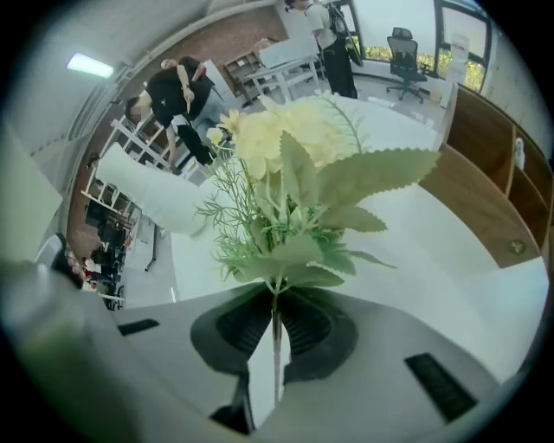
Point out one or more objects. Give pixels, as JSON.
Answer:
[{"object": "blooms", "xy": [277, 139]}]

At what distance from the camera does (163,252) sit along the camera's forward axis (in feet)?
5.469

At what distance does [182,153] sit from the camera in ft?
9.006

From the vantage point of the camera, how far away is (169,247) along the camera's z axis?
1633mm
